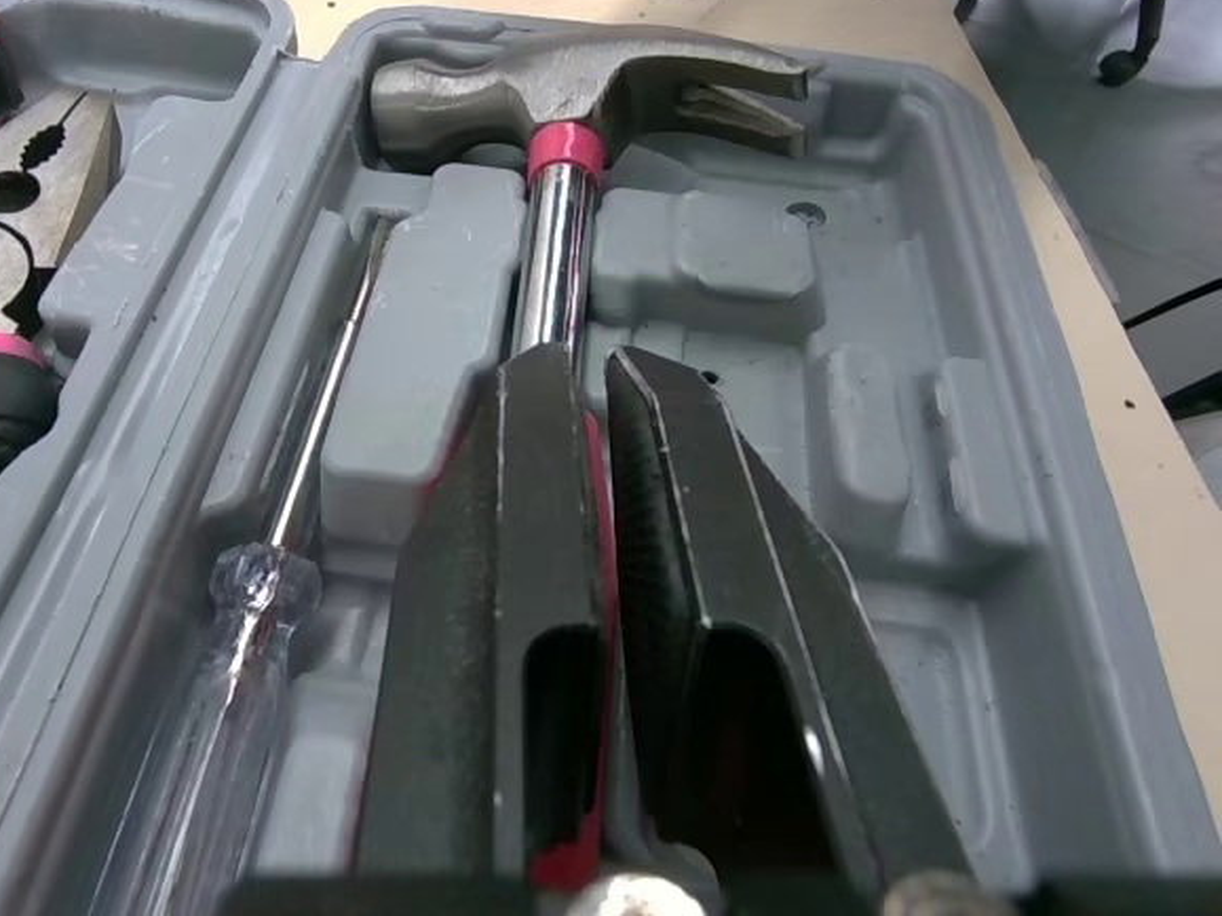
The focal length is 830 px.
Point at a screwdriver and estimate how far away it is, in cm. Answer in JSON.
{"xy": [178, 853], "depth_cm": 8.4}
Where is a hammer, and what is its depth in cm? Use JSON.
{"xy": [573, 93], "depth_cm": 14.7}
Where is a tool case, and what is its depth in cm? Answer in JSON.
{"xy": [853, 292], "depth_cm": 13.8}
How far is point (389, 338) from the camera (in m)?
0.121
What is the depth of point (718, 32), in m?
0.201
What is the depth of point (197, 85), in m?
0.167
